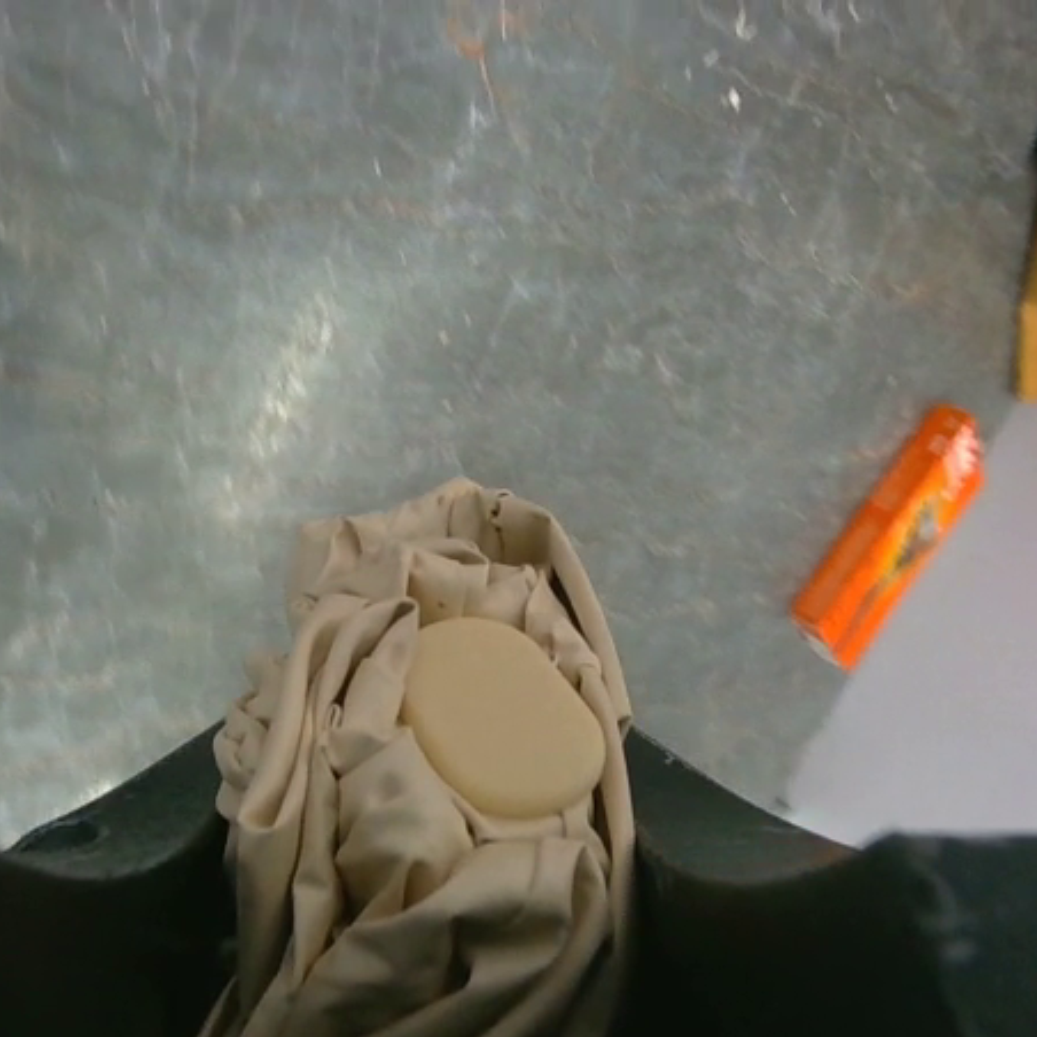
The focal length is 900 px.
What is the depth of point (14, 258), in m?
0.213
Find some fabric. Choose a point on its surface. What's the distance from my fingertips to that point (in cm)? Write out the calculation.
Where the fingertips would meet: pixel (425, 672), depth ≈ 14.9 cm
Fabric: pixel (432, 946), depth ≈ 7.4 cm
Ahead = object depth - fingertip depth = 7.4 - 14.9 = -7.5 cm
Right of the fingertips ≈ 0.2 cm
Down from the fingertips ≈ 1.3 cm
Straight-line distance = √(ahead² + right² + down²) = √((-7.5)² + 0.2² + 1.3²) = 7.6 cm
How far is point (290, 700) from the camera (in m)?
0.091
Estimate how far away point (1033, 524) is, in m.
0.714
